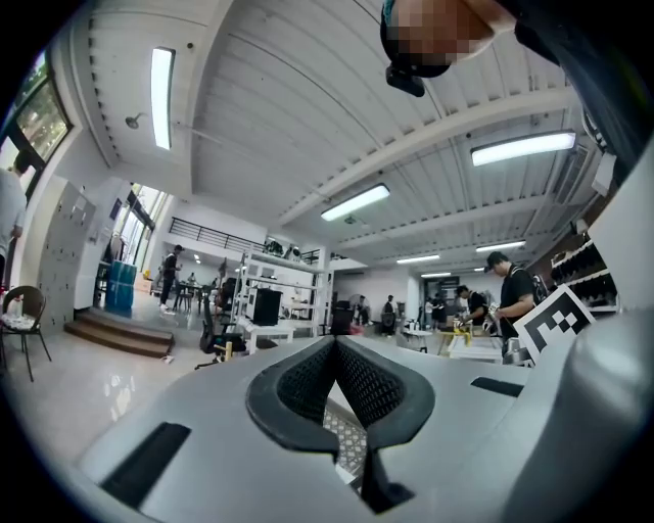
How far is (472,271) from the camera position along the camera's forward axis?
5085mm

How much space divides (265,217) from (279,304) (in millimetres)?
2257

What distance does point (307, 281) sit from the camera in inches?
241.17

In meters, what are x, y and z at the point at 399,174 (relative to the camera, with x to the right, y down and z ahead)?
(0.966, -1.201, 1.877)

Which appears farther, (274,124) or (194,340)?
(194,340)

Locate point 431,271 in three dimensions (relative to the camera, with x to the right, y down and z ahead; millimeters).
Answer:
(4127, 442, 5567)

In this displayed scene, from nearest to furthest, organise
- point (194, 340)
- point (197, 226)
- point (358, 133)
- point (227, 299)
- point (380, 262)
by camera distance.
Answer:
point (358, 133), point (194, 340), point (227, 299), point (380, 262), point (197, 226)

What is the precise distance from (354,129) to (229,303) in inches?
170.81

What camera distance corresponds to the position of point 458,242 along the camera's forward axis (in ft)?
11.723

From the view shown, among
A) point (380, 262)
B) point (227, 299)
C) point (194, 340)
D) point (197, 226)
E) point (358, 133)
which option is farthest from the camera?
point (197, 226)

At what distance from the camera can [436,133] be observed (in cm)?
103.9

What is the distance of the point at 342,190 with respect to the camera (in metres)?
2.387

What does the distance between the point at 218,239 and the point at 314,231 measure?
20.929ft

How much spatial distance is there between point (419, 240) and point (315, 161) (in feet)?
11.080

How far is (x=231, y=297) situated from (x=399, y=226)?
4.396 meters

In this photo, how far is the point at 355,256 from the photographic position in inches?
205.10

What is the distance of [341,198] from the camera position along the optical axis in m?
2.591

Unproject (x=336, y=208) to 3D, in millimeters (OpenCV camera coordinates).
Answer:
(109, -787, 2285)

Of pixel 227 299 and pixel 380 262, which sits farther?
pixel 380 262

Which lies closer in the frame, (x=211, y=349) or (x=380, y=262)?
(x=211, y=349)

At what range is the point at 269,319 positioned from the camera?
74.72 inches

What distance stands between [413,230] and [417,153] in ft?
5.955

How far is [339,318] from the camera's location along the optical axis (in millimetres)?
3225
